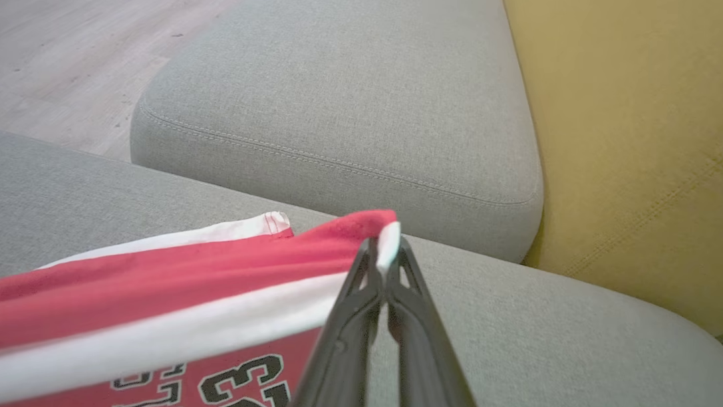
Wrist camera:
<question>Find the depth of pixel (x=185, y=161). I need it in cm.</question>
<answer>41.5 centimetres</answer>
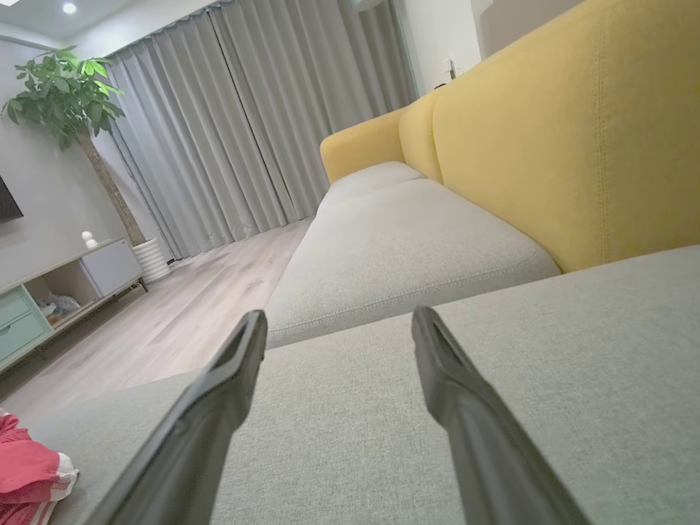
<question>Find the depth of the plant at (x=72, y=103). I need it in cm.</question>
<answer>269.1 centimetres</answer>
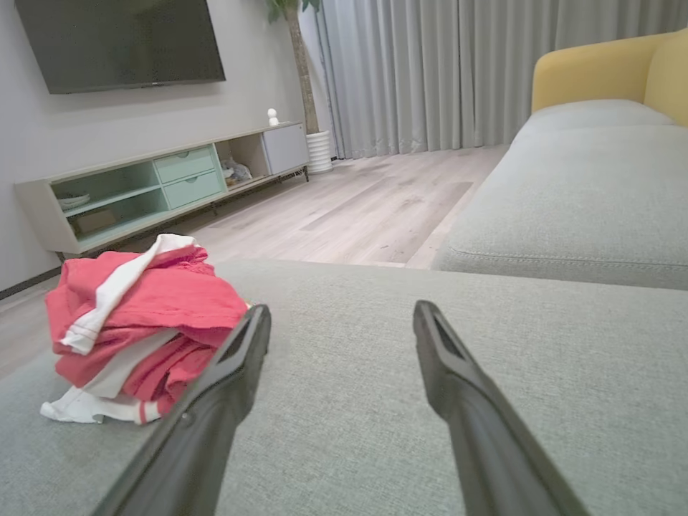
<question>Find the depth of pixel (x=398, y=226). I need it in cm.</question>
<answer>172.4 centimetres</answer>
